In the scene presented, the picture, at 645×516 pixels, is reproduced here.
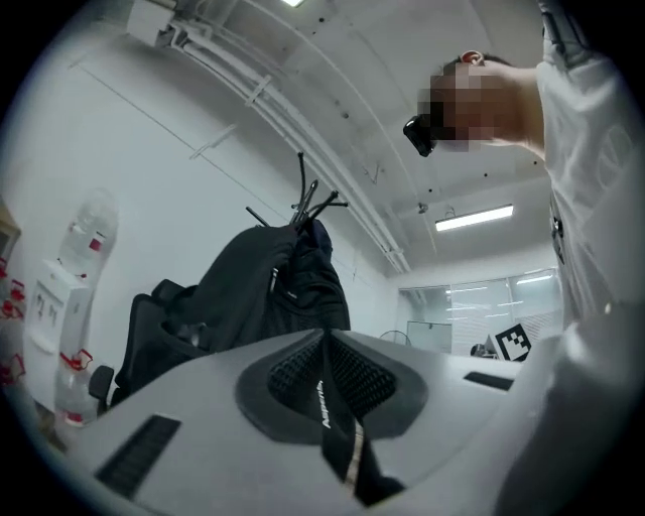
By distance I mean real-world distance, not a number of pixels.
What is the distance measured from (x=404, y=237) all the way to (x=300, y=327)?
3137 millimetres

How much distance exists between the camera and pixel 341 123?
73.16 inches

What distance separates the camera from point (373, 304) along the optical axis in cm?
270.7

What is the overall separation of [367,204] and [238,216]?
1.49m

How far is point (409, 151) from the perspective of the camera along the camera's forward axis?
195.1 cm

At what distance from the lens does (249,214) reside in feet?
4.27

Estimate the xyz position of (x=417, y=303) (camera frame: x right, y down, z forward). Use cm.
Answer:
(199.3, 104.4, 291.4)

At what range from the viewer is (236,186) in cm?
122.9

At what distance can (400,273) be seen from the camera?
10.633 ft

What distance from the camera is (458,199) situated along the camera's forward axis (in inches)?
83.92

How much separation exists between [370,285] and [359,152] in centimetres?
235.2

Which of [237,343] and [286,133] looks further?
[286,133]

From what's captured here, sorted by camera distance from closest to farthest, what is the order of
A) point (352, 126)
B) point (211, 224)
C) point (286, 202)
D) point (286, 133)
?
point (211, 224), point (286, 133), point (286, 202), point (352, 126)

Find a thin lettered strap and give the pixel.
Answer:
(326, 394)

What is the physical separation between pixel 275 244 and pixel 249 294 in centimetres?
11.5

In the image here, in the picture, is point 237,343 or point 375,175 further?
point 375,175

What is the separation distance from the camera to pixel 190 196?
0.92 meters

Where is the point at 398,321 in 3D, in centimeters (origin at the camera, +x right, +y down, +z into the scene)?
(155.5, 141.6, 290.5)
